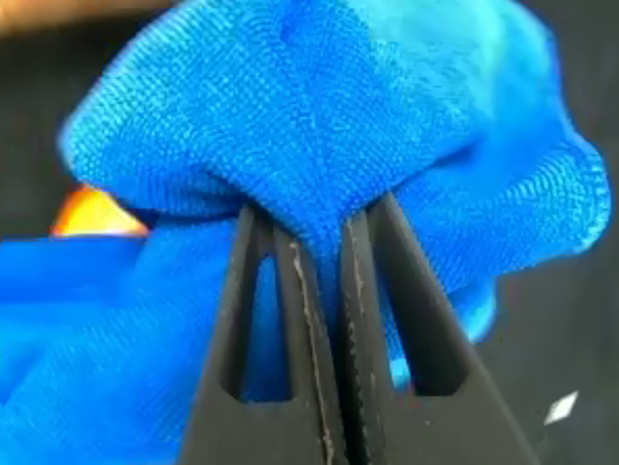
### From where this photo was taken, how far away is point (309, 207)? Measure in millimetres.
101 mm.

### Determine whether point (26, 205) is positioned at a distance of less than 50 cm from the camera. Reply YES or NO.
YES.

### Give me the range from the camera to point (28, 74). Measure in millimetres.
261 mm.

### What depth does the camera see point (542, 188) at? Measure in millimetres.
115 mm.

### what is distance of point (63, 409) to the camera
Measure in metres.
0.113 m.

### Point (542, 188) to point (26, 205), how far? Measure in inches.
8.3 in.

